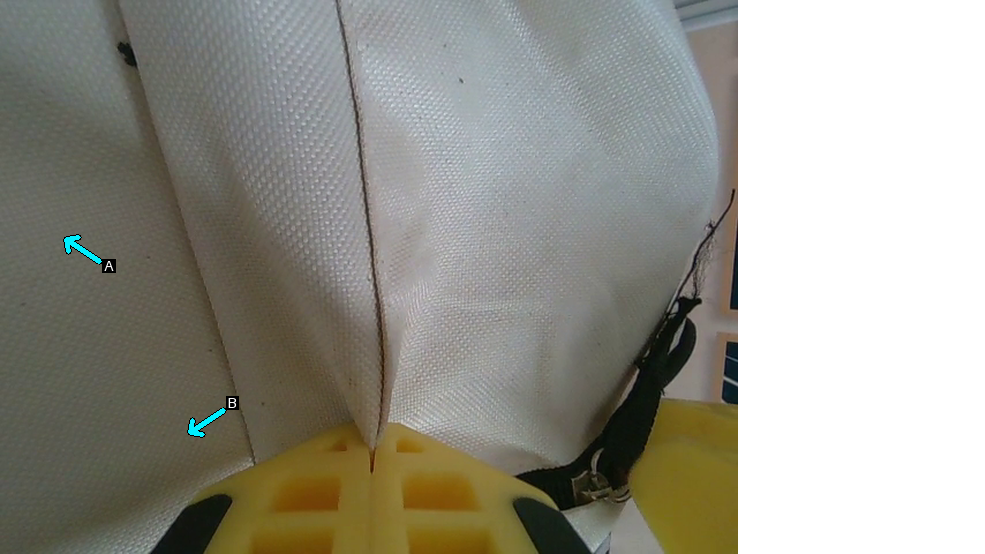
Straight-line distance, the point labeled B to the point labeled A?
Approximately 39 mm.
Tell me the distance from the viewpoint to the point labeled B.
Approximately 84 mm.
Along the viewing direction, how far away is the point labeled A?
Approximately 70 mm.
